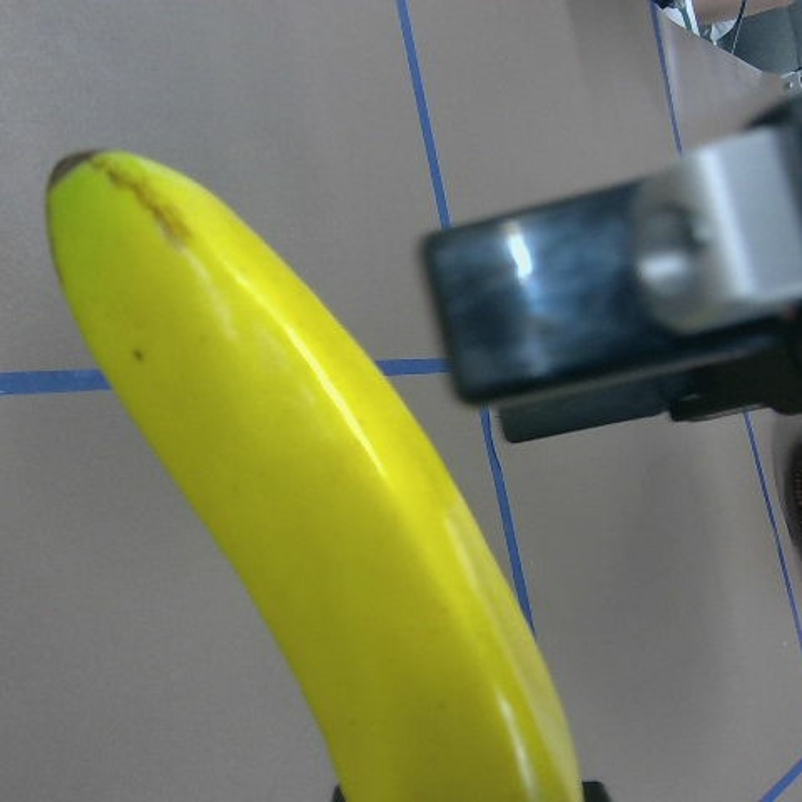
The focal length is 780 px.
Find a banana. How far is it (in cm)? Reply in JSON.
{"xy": [283, 433], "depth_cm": 10.9}
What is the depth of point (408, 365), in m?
0.497
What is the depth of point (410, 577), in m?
0.106
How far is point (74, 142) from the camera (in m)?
0.378
